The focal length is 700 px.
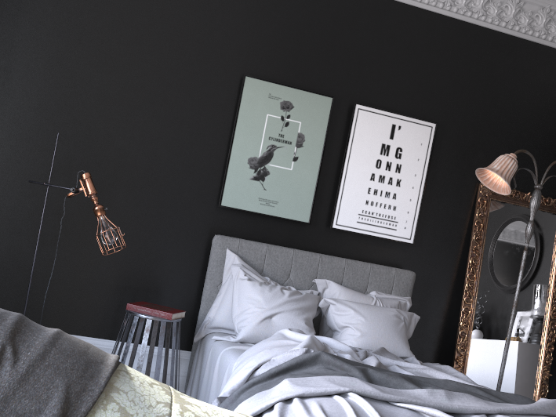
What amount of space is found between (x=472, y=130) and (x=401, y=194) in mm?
903

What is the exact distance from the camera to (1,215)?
511cm

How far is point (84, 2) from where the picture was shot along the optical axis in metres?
5.26

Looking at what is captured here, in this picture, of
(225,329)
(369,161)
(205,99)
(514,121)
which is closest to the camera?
(225,329)

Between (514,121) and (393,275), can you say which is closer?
(393,275)

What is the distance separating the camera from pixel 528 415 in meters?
3.68

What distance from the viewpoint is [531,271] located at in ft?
20.9

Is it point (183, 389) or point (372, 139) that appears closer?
point (183, 389)

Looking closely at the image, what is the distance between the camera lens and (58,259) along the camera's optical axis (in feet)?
17.2

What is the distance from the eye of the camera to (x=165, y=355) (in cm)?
509

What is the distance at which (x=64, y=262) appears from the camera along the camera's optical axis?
5.25 m

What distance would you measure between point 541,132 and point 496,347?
1.99m

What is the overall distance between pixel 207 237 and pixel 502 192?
2377mm

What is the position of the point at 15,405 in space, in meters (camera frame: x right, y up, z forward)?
(-0.51, -0.38, 1.31)

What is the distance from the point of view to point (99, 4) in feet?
17.4

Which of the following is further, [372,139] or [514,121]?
[514,121]

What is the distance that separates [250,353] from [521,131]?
3.59 meters

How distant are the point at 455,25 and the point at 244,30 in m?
1.90

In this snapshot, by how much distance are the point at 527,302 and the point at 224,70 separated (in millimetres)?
3384

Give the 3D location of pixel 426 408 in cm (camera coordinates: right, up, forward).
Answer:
(71, -96, 334)

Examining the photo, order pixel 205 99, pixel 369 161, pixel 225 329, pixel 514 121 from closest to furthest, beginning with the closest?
pixel 225 329, pixel 205 99, pixel 369 161, pixel 514 121

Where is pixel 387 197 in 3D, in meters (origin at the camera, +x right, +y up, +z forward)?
(0.93, 0.09, 5.98)

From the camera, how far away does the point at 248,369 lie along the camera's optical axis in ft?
12.8
